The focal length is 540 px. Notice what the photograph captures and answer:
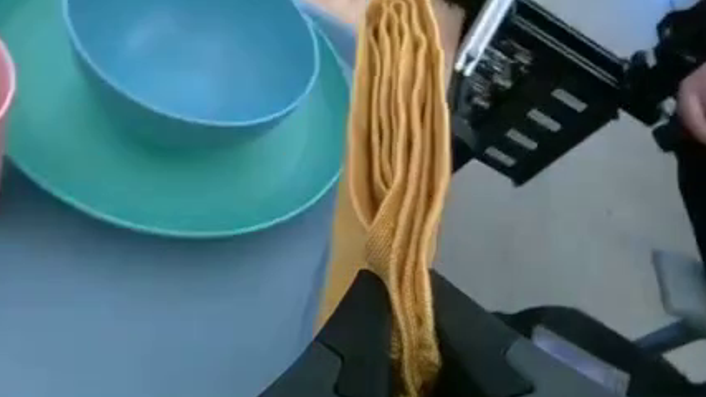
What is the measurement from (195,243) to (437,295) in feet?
0.901

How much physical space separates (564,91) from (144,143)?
578 mm

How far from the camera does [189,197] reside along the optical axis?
331 mm

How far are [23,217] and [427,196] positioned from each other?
291 mm

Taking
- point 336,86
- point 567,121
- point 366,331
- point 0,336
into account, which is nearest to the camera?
point 366,331

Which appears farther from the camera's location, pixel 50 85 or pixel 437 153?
pixel 50 85

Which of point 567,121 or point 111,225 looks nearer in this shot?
point 111,225

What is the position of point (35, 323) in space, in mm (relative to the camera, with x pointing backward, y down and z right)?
(-286, 68, -172)

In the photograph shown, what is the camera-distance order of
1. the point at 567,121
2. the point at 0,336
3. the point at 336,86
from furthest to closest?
the point at 567,121 → the point at 336,86 → the point at 0,336

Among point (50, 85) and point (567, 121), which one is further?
point (567, 121)

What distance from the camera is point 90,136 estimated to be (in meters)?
0.324

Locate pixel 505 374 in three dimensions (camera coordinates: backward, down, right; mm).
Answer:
(-65, 21, 18)

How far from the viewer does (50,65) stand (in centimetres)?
34.0

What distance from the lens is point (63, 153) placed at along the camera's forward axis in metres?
0.310

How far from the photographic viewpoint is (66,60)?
34.7 centimetres

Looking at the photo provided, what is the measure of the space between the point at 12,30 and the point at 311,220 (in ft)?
0.753

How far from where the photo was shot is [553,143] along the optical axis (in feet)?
2.568

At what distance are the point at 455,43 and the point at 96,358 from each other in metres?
0.473

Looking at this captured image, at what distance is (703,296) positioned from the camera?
0.525m

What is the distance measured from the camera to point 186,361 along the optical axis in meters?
0.310

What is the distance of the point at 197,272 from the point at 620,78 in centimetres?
62.0

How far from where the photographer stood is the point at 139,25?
362mm

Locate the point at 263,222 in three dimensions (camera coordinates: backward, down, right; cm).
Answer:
(-33.7, 1.5, -5.6)
